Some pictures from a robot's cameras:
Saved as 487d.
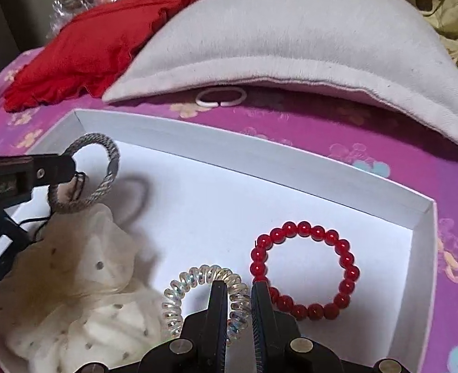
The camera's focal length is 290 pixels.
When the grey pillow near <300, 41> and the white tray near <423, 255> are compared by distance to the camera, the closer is the white tray.
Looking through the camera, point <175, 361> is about 64 mm away.
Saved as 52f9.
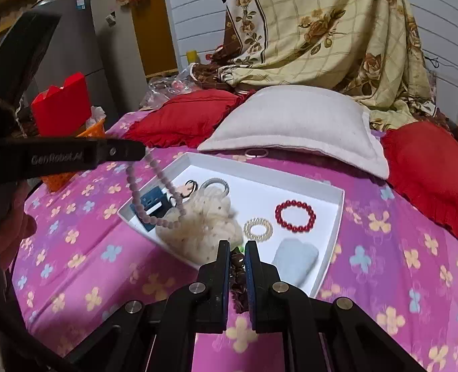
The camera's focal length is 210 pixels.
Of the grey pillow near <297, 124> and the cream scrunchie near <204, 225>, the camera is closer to the cream scrunchie.
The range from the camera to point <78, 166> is 90 mm.
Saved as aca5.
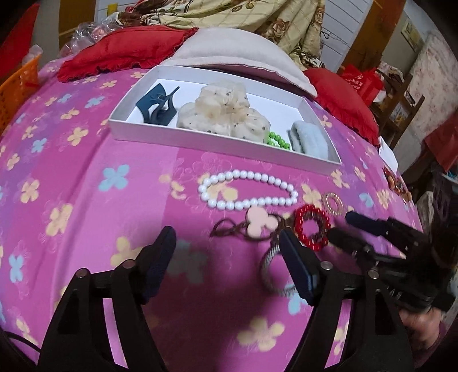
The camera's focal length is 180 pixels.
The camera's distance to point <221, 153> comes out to 224 mm.
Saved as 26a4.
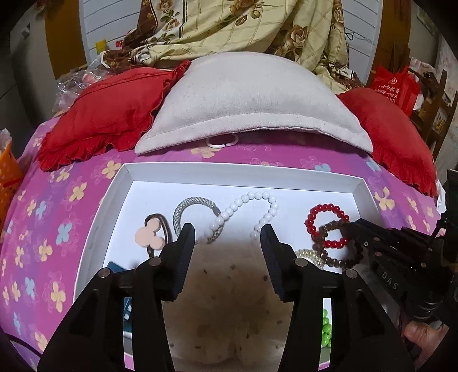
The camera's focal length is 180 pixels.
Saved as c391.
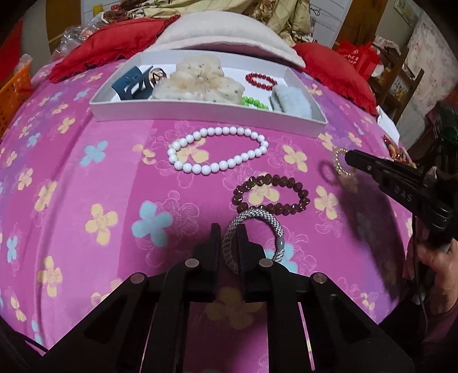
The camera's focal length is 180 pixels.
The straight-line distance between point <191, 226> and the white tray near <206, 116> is 136 mm.
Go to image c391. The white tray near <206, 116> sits 207 mm from the camera.
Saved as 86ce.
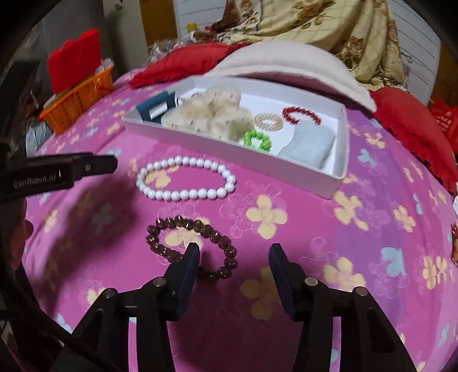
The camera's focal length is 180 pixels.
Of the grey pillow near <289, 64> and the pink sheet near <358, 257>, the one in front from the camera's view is the pink sheet.
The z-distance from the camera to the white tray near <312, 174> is 149 mm.
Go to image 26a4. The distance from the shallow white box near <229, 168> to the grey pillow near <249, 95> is 121 mm.
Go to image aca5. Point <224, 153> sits 222 mm from the camera.
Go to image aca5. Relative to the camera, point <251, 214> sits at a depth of 178 mm.
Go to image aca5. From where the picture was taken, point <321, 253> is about 179 mm away.
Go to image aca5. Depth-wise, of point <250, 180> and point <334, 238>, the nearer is point <334, 238>.
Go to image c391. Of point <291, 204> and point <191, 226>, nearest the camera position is point <191, 226>.
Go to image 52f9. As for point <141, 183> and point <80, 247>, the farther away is point <141, 183>.
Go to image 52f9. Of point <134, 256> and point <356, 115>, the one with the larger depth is point <356, 115>.
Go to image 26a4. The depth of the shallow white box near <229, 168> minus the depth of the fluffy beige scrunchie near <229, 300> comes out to 93 mm.
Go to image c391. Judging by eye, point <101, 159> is 163 mm from the camera.
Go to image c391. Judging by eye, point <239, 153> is 198 mm from the camera.
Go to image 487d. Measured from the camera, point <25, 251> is 153 mm away.
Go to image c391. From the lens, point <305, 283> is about 68 mm away.
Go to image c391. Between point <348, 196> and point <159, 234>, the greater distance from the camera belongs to point <348, 196>.
